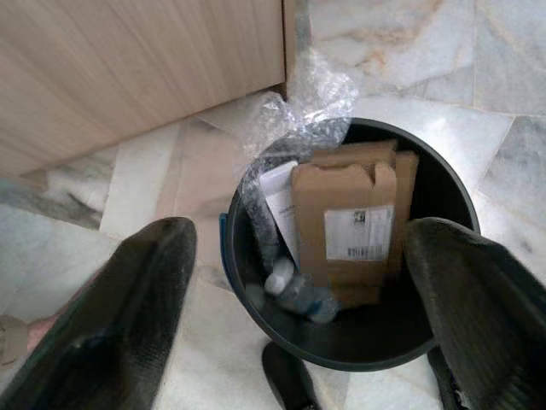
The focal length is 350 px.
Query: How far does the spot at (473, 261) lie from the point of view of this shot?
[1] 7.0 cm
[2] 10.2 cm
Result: [1]
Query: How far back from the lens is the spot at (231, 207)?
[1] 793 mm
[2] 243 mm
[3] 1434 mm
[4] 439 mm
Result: [4]
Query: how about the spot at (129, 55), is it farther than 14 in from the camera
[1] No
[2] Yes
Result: [2]
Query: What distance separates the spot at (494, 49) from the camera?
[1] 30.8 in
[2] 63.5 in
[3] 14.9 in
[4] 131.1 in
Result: [1]
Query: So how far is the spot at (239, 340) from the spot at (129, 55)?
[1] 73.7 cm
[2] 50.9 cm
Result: [2]
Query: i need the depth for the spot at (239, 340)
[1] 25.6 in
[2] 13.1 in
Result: [1]
